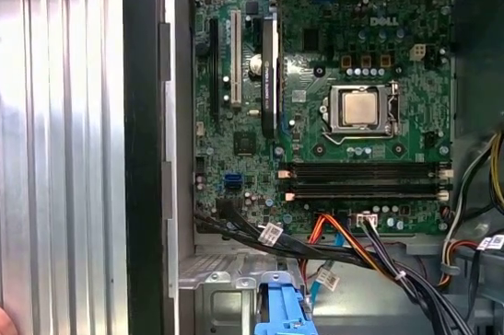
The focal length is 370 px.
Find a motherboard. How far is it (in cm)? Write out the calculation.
Location: (322, 90)
Opposite edges: (195, 115), (450, 115)
Size in the image = 450 - 195 = 255 px
Real size ~ 24.2 cm
Depth = focal length * real size / size in the image = 370 * 24.2 / 255 = 35.1 cm
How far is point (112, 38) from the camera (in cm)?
36.5
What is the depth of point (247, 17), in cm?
33.6
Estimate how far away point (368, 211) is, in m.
0.328
